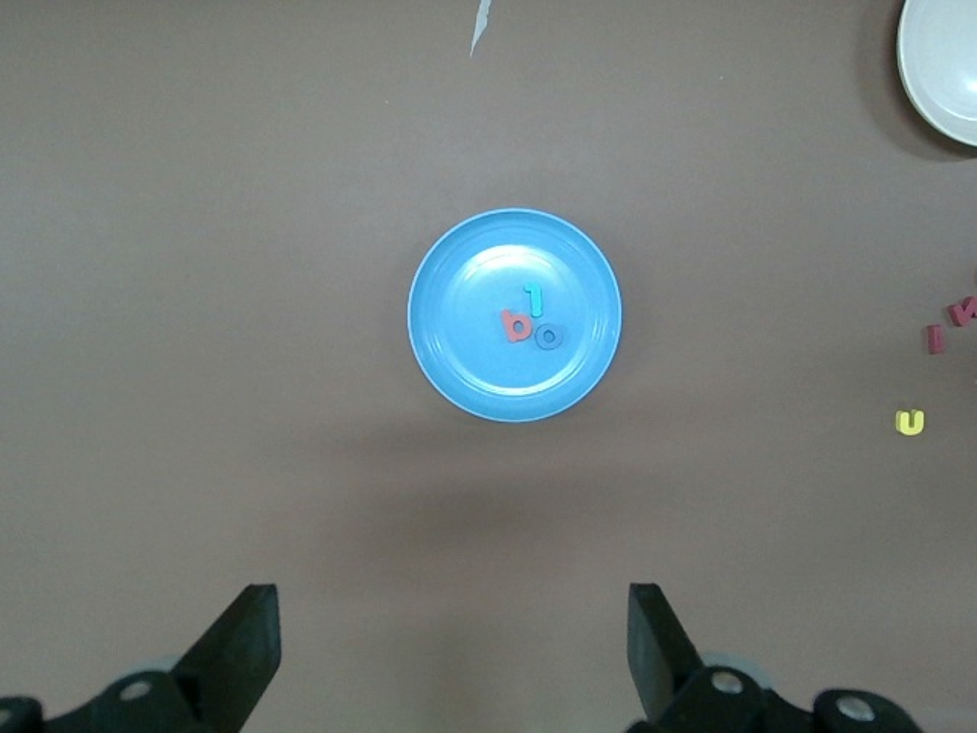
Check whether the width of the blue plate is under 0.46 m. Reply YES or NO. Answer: YES.
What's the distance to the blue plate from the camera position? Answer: 0.563 m.
